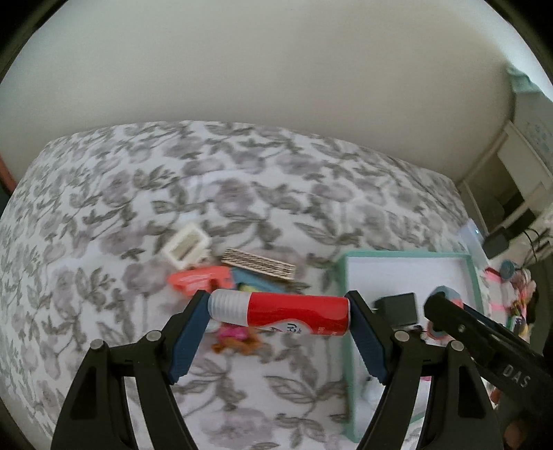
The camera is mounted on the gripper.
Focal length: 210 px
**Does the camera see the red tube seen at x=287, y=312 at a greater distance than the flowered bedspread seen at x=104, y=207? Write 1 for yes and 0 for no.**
0

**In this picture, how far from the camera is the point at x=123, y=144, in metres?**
0.328

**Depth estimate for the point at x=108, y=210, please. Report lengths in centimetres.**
25.4

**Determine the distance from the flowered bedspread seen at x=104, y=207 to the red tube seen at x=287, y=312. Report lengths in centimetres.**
33.1

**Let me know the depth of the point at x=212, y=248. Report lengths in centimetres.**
25.1

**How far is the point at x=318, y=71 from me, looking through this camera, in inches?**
12.2

